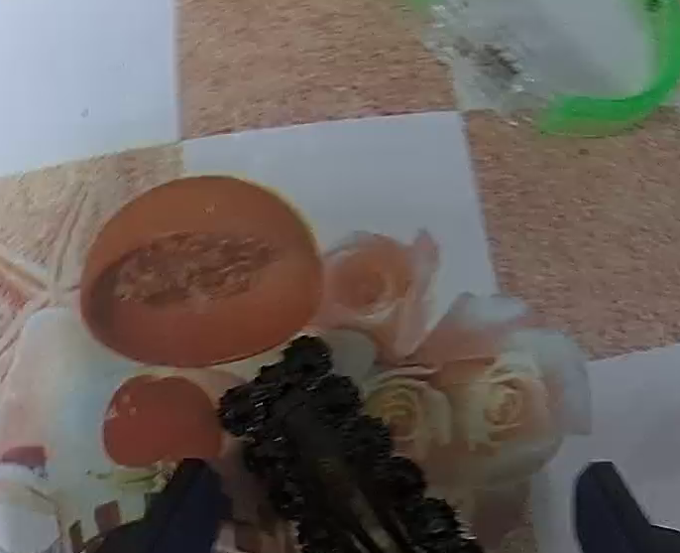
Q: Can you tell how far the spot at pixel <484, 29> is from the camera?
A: The distance between the lens and the spot at pixel <484, 29> is 14.3 cm.
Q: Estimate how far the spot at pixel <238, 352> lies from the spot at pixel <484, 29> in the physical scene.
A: From the spot at pixel <484, 29> to the spot at pixel <238, 352> it is 9.9 cm.
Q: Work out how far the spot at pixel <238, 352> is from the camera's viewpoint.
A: The z-distance from the camera to the spot at pixel <238, 352> is 12.8 cm.
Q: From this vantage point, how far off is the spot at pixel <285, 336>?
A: The depth at the spot at pixel <285, 336> is 12.9 cm.
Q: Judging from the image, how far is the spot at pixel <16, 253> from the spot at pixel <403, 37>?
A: The real-world distance between the spot at pixel <16, 253> and the spot at pixel <403, 37> is approximately 10.7 cm.
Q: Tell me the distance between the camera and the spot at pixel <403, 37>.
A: The z-distance from the camera to the spot at pixel <403, 37> is 14.4 cm.
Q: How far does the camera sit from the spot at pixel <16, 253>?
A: The camera's distance to the spot at pixel <16, 253> comes out to 12.8 cm.
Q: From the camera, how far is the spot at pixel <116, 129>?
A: The image puts the spot at pixel <116, 129> at a depth of 13.5 cm.
